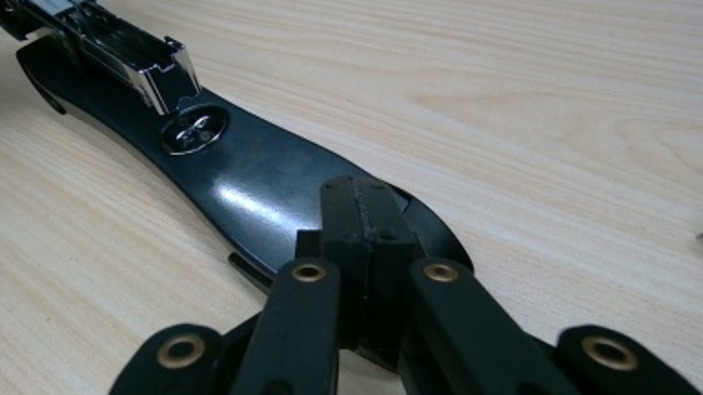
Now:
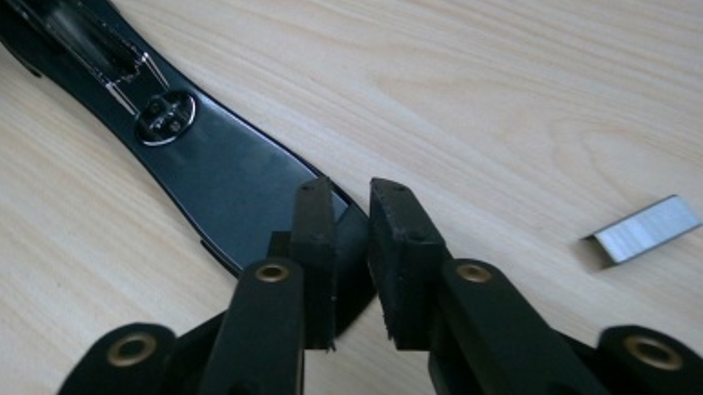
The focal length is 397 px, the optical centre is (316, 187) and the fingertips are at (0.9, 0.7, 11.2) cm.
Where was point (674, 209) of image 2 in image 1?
out of view
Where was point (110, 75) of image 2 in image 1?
[142, 64]
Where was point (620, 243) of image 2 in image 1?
out of view
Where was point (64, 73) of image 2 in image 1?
[90, 97]
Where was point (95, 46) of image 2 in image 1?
[129, 49]
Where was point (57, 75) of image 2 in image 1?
[82, 101]
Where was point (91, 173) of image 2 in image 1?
[105, 197]
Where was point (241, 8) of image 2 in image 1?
[271, 49]
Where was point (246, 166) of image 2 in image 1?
[285, 168]
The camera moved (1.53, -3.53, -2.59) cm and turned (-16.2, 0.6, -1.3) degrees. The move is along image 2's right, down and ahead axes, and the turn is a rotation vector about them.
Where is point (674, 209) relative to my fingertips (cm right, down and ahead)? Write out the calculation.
Match in image 1: out of view, so can't triangulate
Estimated depth ~ 13.4 cm
Right of the camera = (x - centre x) * depth / focal length = (674 - 316) * 13.4 / 397 = 12.1 cm
Down from the camera = (y - centre y) * depth / focal length = (209 - 187) * 13.4 / 397 = 0.7 cm
From the fingertips = (right, down, depth) - fingertips = (12.1, 0.7, 13.4) - (0.9, 0.7, 11.2) = (11.2, 0.0, 2.2) cm
If I closed now, would that point be between the fingertips? no
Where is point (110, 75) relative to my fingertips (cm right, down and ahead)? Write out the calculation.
Match in image 1: (142, 64)
Lens distortion: small
Without the rotation = (142, 64) rotated by (16.2, -0.6, 1.3) degrees = (116, -81)
Parallax in y = -81 - 75 = -156 px
Pixels from centre = -81 - 187 = -268 px
Depth = (focal length * move down - pixels from centre * move ahead) / parallax = (397 * (-3.53) - (-268) * (-2.59)) / (-156) = (-1401.41 - 694.12) / (-156) = -2095.53 / (-156) = 13.4 cm
Right of the camera = (x - centre x) * depth / focal length = (110 - 316) * 13.4 / 397 = -7.0 cm
Down from the camera = (y - centre y) * depth / focal length = (75 - 187) * 13.4 / 397 = -3.8 cm
From the fingertips = (right, down, depth) - fingertips = (-7.0, -3.8, 13.4) - (0.9, 0.7, 11.2) = (-7.9, -4.5, 2.2) cm
If I closed now, would that point be between the fingertips? no
